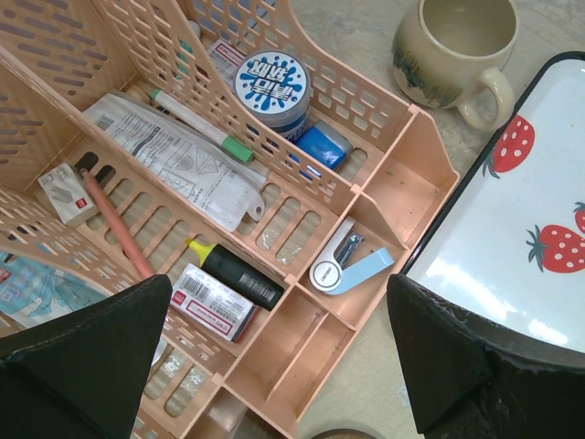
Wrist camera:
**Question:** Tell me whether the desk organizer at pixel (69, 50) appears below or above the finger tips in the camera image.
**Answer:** In the camera image, the desk organizer at pixel (69, 50) is above the finger tips.

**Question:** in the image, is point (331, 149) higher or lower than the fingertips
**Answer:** Point (331, 149) is higher in the image.

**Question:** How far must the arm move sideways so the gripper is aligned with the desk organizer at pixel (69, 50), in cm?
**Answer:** Approximately 17.4 cm to the left.

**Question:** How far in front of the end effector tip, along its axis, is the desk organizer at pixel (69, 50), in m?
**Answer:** 0.213 m ahead.

